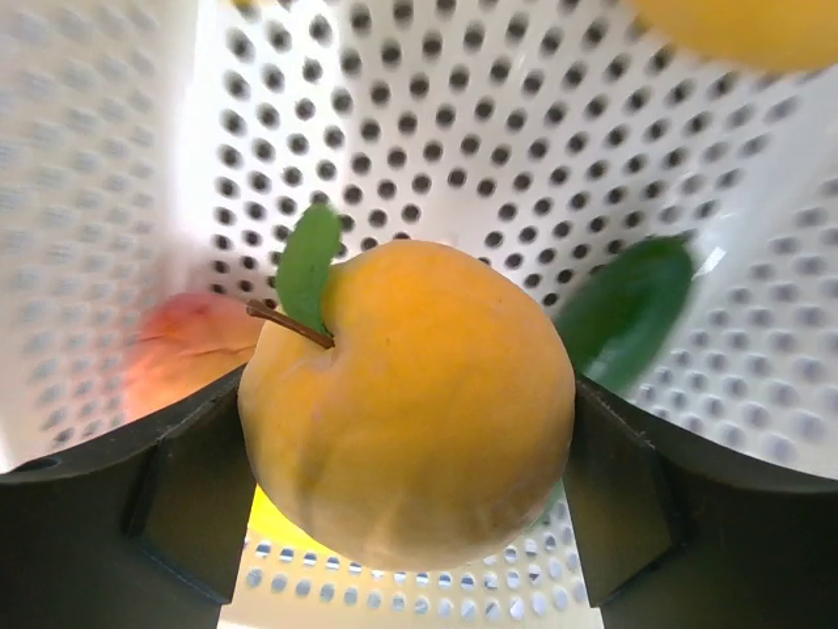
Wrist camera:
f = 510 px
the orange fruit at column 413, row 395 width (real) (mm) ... 70
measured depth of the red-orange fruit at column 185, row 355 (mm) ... 171
